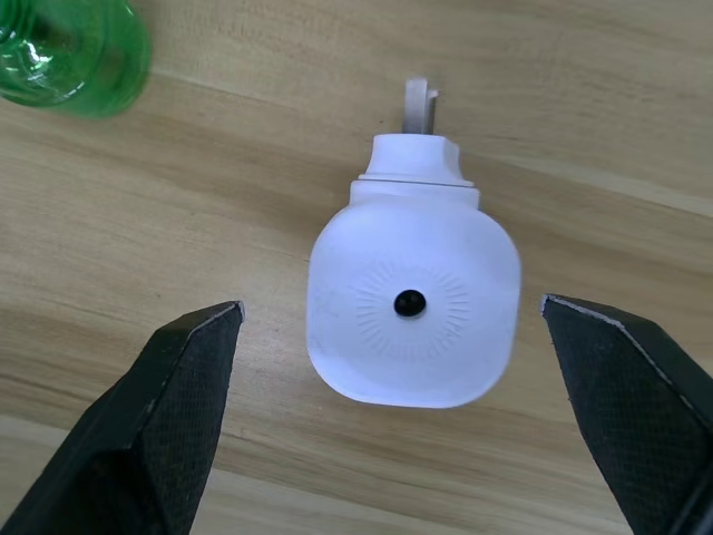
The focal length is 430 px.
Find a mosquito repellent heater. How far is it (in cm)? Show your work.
Location: (413, 317)
Edge pixels: (320, 235), (516, 250)
Apparent size = √((516 − 320)² + (250 − 235)²) = 197 px
True size ≈ 4.9 cm
Distance = focal length × true size ÷ apparent size = 430 × 4.9 ÷ 197 = 10.7 cm
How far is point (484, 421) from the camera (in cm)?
15.9
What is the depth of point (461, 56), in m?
0.137
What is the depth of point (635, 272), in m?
0.146
